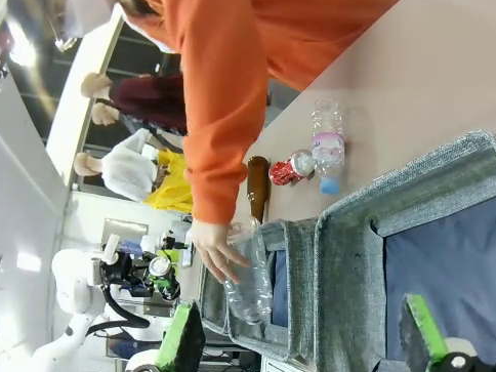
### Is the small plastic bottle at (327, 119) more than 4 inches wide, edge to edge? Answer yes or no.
No.

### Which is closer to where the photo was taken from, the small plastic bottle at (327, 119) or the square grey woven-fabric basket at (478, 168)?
The square grey woven-fabric basket.

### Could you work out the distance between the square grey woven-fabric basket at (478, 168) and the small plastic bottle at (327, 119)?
13.6 inches.

